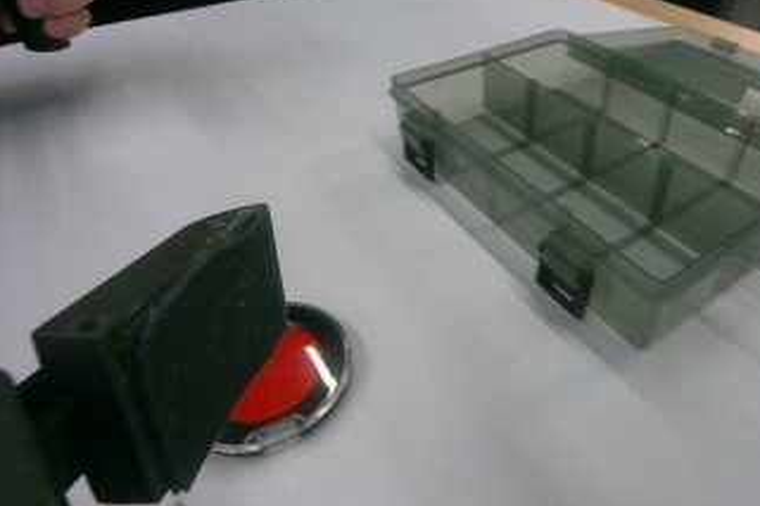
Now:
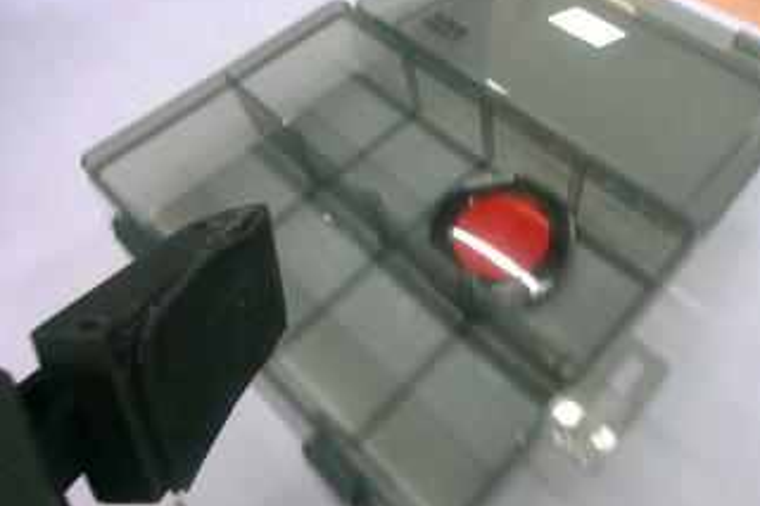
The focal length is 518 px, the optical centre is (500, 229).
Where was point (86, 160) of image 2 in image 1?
[394, 79]
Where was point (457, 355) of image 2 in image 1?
[638, 244]
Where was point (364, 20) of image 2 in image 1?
[579, 43]
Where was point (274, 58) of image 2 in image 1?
[515, 53]
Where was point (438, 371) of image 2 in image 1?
[626, 251]
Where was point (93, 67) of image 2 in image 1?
[365, 67]
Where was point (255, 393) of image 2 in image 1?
[481, 244]
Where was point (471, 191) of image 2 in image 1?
hidden
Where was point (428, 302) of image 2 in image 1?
[616, 213]
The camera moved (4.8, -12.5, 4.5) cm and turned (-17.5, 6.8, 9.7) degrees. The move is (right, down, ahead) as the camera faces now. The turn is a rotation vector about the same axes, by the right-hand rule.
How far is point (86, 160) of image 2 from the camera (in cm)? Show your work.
In image 1: (394, 79)
Lens distortion: small
With the camera's turn undone = (394, 79) rotated by (17.5, -6.8, -9.7) degrees = (263, -94)
Shift in y = -94 - 160 = -254 px
Pixels from centre = -94 - 229 = -323 px
Depth = (focal length * move down - pixels from centre * move ahead) / shift = (518 * (-12.5) - (-323) * 4.5) / (-254) = (-6475 - (-1453.5)) / (-254) = -5021.5 / (-254) = 19.8 cm
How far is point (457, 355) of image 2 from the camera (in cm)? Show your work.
In image 1: (638, 244)
Lens distortion: small
With the camera's turn undone = (638, 244) rotated by (17.5, -6.8, -9.7) degrees = (565, 65)
Shift in y = 65 - 355 = -290 px
Pixels from centre = 65 - 229 = -164 px
Depth = (focal length * move down - pixels from centre * move ahead) / shift = (518 * (-12.5) - (-164) * 4.5) / (-290) = (-6475 - (-738)) / (-290) = -5737 / (-290) = 19.8 cm
